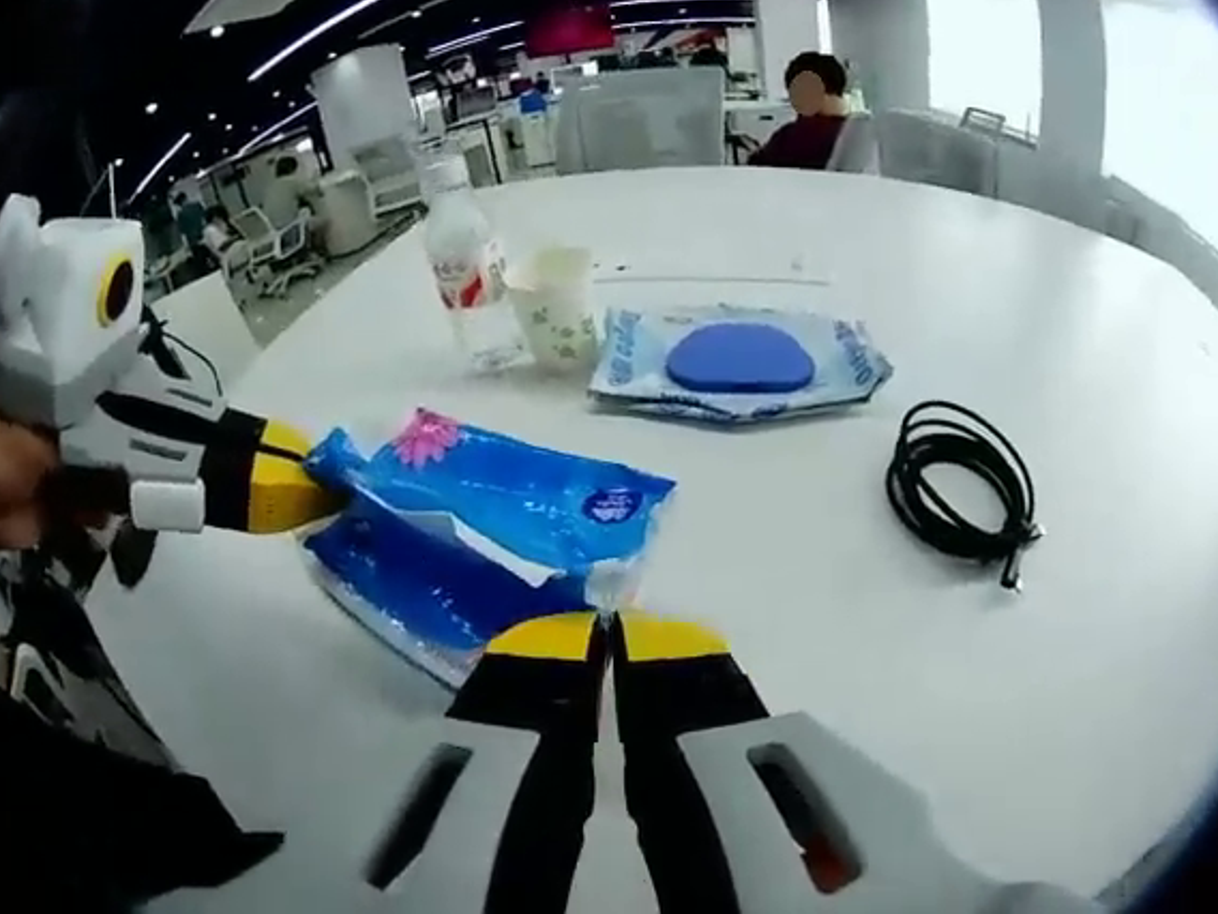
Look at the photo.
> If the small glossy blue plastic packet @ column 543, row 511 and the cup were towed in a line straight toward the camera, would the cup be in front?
No
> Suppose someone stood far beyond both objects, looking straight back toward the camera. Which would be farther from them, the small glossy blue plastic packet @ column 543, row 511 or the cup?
The small glossy blue plastic packet
